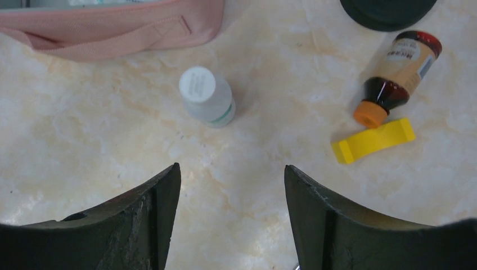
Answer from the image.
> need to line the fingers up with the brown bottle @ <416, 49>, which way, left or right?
right
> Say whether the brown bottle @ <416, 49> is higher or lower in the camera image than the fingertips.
higher
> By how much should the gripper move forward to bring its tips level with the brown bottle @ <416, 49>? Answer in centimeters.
13.3 centimeters
